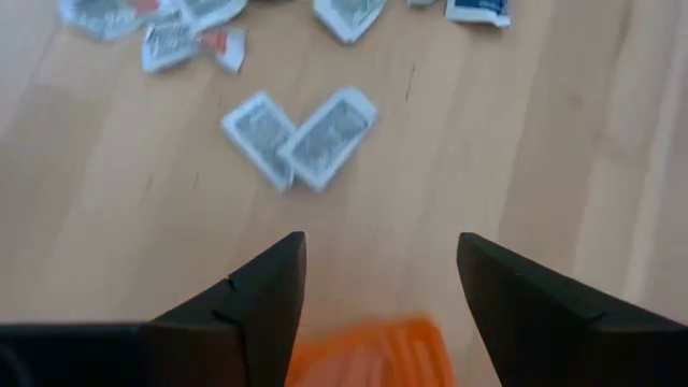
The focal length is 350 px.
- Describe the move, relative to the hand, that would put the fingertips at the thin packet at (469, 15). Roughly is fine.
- right by 66 mm, up by 83 mm and forward by 140 mm
